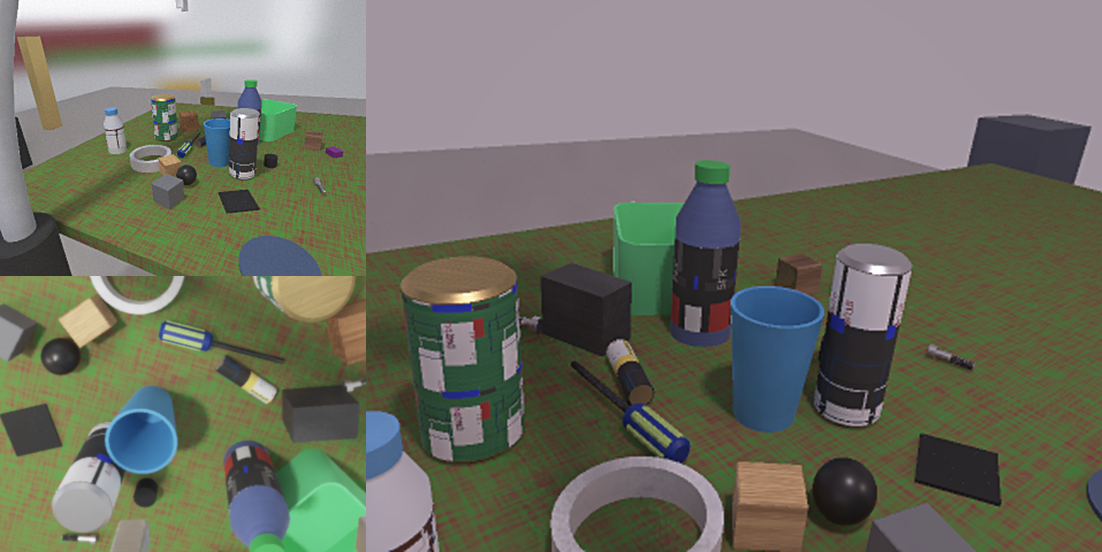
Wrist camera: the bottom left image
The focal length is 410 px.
The bottle seen at x=256, y=504: less than 0.5 metres from camera?
Answer:
yes
Pixel x=272, y=539: less than 0.1 metres from camera?
Answer:
no
Pixel x=11, y=466: less than 0.9 metres from camera?
Answer:
yes
The screwdriver seen at x=202, y=340: less than 0.2 metres from camera?
Answer:
no
The battery seen at x=246, y=379: less than 0.9 metres from camera?
Answer:
yes
The can seen at x=306, y=276: less than 0.14 metres from camera?
Answer:
no
How far off is the cup seen at x=144, y=432 from whoever took this picture (meters)?
Answer:
It's 0.465 metres away.
